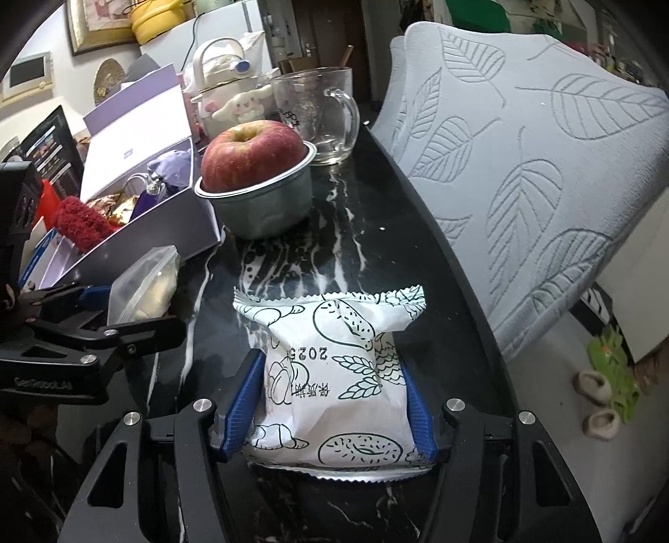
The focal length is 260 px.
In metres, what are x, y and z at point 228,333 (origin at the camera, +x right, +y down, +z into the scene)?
(-0.063, 0.030, 0.149)

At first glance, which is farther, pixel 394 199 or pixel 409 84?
pixel 409 84

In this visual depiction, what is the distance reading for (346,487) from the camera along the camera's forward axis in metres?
0.090

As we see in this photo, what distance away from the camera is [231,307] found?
0.531ft

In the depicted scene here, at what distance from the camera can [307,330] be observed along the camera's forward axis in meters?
0.086

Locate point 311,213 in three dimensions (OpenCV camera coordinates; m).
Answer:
(-0.015, -0.061, 0.213)

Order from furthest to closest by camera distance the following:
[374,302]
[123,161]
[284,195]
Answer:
[123,161] → [284,195] → [374,302]

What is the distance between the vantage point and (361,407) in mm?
75

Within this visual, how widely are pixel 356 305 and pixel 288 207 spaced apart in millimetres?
104

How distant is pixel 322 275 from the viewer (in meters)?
0.168

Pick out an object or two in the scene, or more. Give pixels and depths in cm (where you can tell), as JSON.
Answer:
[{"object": "glass mug", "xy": [322, 113]}, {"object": "black marble counter", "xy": [367, 234], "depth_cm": 18.8}, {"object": "grey cushion", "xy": [522, 176], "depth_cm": 18.5}, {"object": "snack pack", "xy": [334, 376], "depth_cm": 7.9}]

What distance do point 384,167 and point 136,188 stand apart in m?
0.349

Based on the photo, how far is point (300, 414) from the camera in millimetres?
73

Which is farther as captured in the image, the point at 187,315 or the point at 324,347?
the point at 187,315

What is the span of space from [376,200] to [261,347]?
6.07 inches

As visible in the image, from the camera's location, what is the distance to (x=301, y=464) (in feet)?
0.249

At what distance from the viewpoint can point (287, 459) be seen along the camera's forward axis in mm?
74

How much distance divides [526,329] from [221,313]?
0.878 ft
